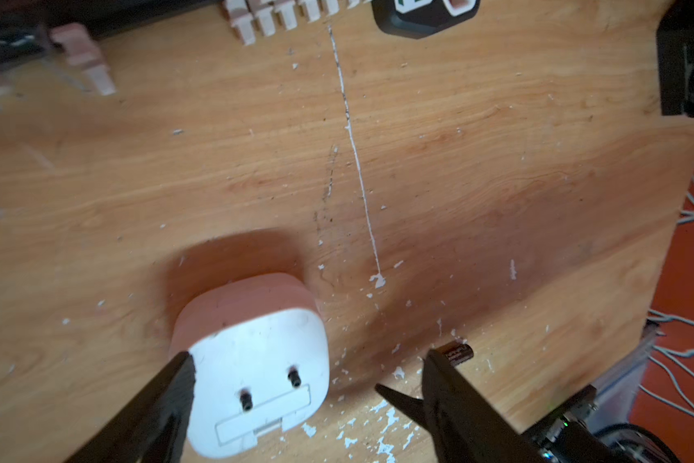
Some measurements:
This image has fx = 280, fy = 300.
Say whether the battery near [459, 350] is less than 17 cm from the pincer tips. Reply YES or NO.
NO
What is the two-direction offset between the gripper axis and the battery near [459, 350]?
15.4 cm to the right, then 16.0 cm down
